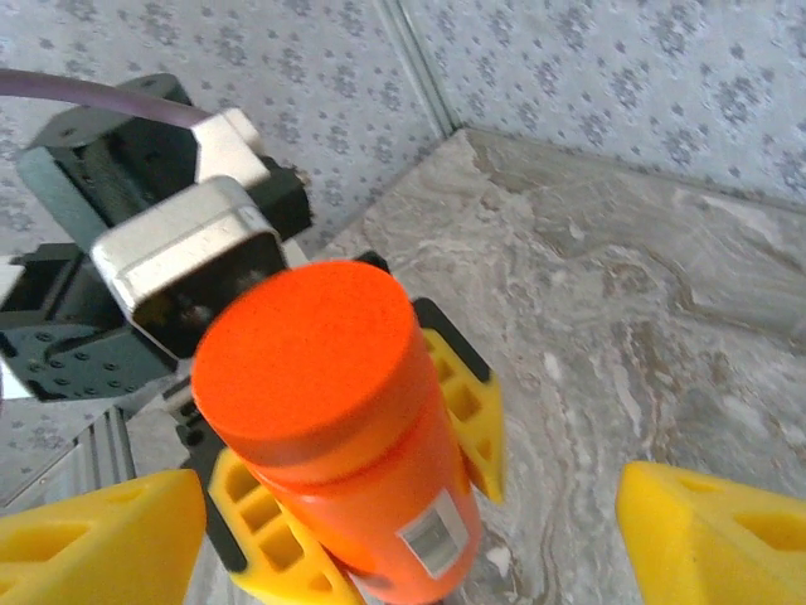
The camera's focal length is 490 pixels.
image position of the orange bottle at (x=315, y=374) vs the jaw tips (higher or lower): higher
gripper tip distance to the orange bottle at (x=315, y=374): 2.8 cm
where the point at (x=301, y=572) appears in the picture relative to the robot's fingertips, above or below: below
